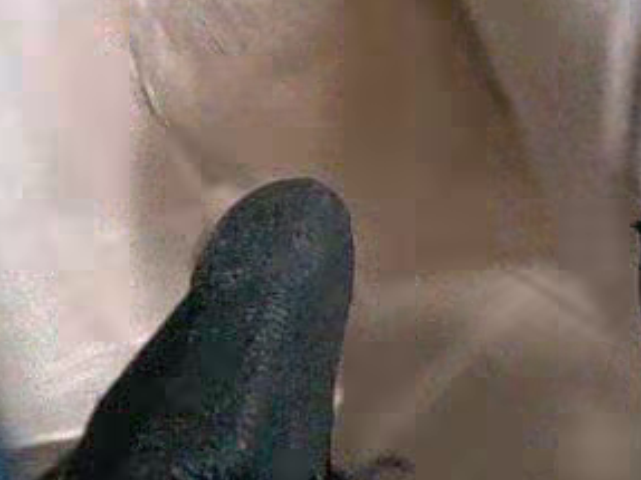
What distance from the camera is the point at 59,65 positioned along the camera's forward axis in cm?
53.0

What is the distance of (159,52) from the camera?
0.53 metres

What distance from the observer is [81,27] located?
1.703 feet

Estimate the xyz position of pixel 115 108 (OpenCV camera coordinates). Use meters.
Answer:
(-0.121, -0.079, 0.554)

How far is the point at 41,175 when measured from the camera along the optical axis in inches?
22.48

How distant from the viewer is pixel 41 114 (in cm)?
54.7

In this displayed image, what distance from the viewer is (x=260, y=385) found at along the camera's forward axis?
68 mm

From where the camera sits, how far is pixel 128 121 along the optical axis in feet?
1.84

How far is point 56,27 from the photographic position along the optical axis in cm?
51.7

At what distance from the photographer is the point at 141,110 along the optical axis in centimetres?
55.8
